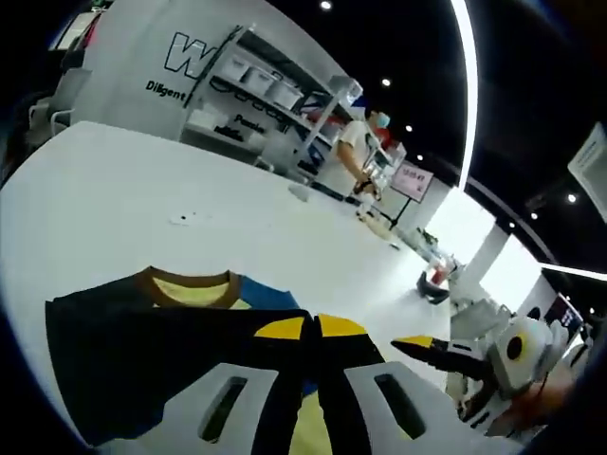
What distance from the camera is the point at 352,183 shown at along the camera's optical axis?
159.0cm

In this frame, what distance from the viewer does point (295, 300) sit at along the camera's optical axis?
317 mm

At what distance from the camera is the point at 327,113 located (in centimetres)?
224.9

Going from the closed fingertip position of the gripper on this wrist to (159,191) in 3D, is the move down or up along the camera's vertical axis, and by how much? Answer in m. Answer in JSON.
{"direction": "up", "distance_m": 0.125}

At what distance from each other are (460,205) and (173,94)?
6161 millimetres

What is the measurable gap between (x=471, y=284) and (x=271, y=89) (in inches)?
217.66

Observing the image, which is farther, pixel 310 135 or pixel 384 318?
pixel 310 135

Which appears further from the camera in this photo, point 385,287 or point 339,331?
point 385,287

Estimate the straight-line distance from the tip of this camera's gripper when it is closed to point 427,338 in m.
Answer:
0.167

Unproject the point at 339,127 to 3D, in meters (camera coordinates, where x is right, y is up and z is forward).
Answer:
(0.467, 1.500, 2.739)

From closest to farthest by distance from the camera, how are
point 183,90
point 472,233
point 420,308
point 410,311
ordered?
point 410,311 → point 420,308 → point 183,90 → point 472,233

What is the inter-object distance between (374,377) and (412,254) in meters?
1.611

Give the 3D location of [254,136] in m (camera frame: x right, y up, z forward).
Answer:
(-0.593, 1.006, 2.027)

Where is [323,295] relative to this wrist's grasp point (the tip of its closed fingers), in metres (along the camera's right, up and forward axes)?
(0.033, -0.081, 0.249)

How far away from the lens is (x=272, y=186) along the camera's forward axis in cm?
86.2

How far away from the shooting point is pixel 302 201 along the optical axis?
916 millimetres

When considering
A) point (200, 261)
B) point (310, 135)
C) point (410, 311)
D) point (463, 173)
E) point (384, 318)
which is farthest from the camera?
point (463, 173)

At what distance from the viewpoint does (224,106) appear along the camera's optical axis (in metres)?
2.009

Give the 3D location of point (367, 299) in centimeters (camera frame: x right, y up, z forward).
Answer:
(14.4, -17.3, 45.0)

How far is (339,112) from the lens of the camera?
2.668m

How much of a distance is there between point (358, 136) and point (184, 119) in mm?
1196

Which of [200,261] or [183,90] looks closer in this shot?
[200,261]

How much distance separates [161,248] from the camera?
0.233m

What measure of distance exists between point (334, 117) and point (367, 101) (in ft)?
3.359

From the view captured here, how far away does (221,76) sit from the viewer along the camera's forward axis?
4.259ft

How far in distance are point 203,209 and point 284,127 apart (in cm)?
278.2

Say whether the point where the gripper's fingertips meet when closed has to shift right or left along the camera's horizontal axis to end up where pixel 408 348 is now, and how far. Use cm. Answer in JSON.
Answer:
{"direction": "right", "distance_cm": 11.3}
